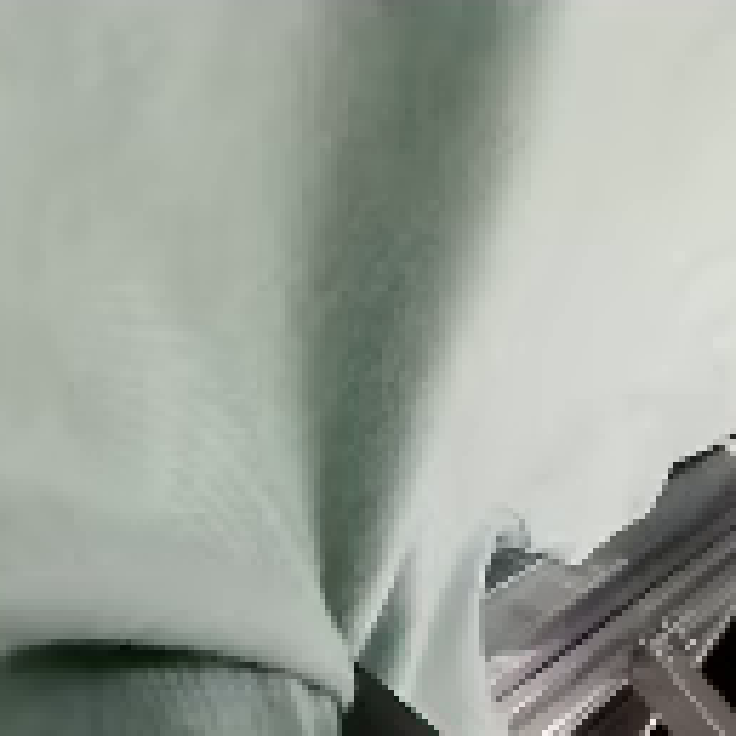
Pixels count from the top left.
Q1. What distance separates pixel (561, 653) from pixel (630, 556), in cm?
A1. 5.5

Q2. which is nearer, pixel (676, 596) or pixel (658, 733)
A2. pixel (676, 596)

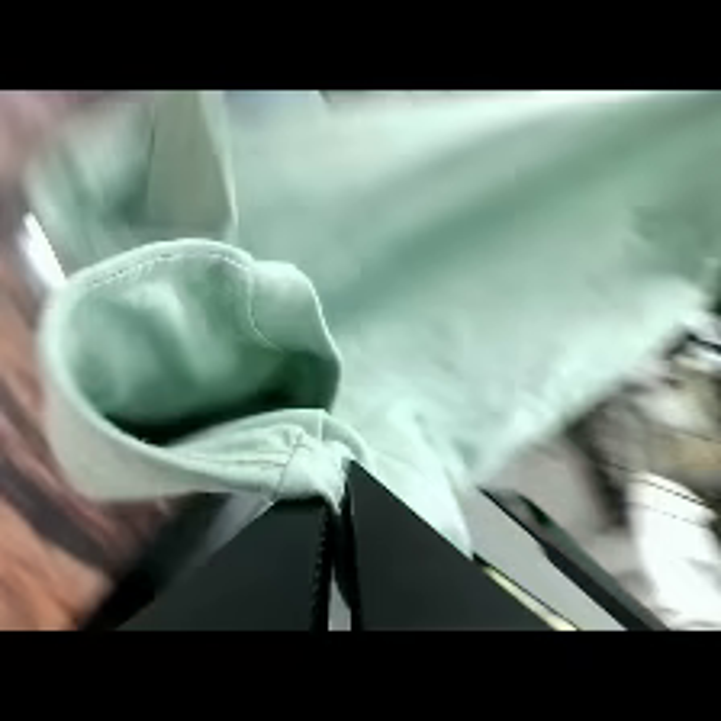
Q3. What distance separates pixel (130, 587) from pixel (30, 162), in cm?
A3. 35.0

